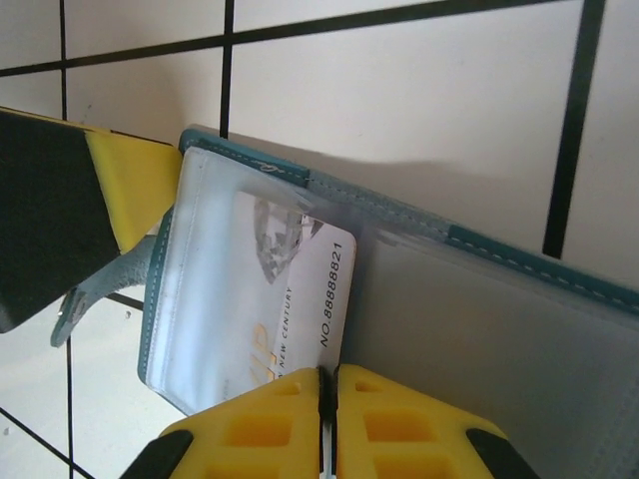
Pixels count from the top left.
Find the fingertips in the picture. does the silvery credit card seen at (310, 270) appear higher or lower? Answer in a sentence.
The silvery credit card seen at (310, 270) is higher in the picture.
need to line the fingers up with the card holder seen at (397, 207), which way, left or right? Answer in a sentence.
In the photo, the card holder is found to the right of the gripper.
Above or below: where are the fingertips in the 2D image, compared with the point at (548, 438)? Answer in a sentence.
In the 2D image, the fingertips are above the point at (548, 438).
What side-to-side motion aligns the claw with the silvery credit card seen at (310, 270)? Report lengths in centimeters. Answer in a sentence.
The side offset from the fingertips to the silvery credit card works out to 0.5 cm left.
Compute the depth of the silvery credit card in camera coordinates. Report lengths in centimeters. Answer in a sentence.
The silvery credit card appears at a camera distance of 10.4 cm.
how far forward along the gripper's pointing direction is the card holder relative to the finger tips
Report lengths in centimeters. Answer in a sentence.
The remaining forward travel before the fingers are even with the card holder is 2.7 cm.
